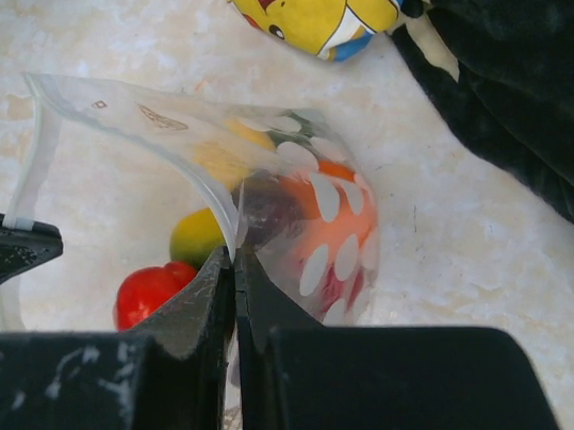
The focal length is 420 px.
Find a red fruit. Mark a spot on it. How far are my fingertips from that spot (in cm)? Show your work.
Where the fingertips would meet: at (234, 252), depth ≈ 14.9 cm
Red fruit: at (149, 287), depth ≈ 23.5 cm
Ahead = object depth − fingertip depth = 23.5 − 14.9 = 8.6 cm
Right of the fingertips ≈ -5.0 cm
Down from the fingertips ≈ 3.2 cm
Distance = √(ahead² + right² + down²) = √(8.6² + (-5.0)² + 3.2²) = 10.4 cm
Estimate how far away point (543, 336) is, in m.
0.353
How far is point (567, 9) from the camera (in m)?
0.261
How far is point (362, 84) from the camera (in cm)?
39.9
